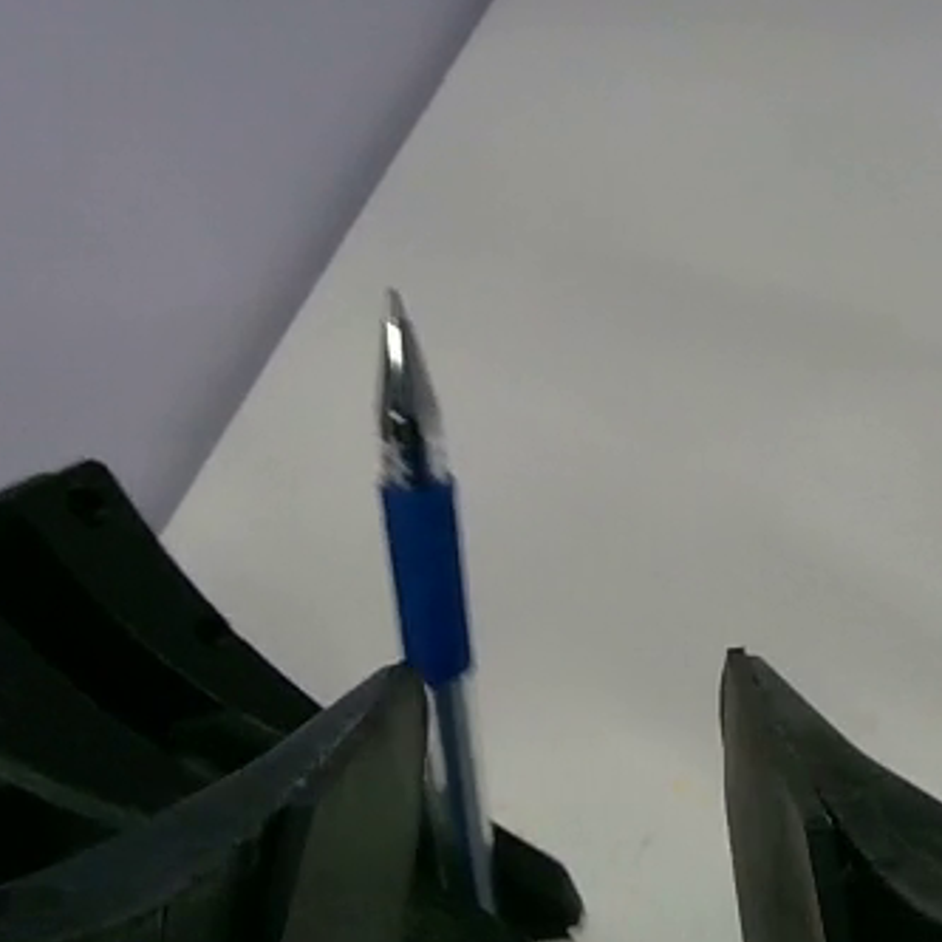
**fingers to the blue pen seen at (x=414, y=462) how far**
Approximately 3.6 centimeters.

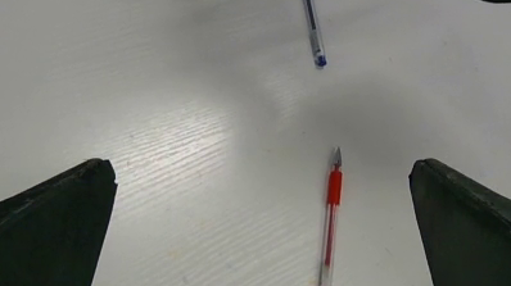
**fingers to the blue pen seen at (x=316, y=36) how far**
Approximately 35.9 centimeters.

